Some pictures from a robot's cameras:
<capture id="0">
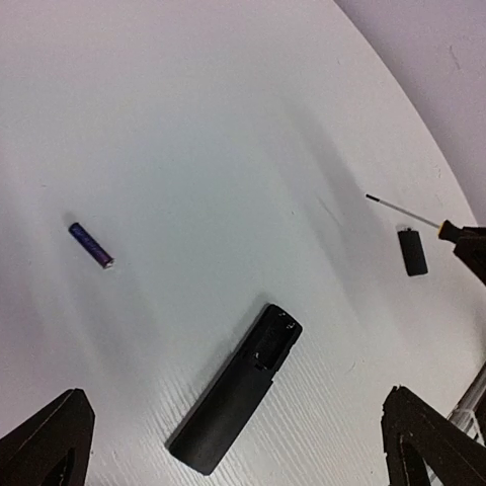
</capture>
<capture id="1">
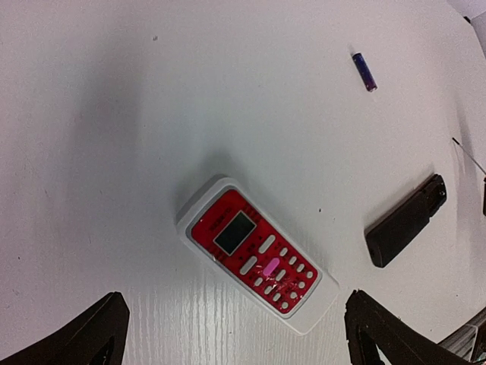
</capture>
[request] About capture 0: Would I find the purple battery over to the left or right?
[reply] left
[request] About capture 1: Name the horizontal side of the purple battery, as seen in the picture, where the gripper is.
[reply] left
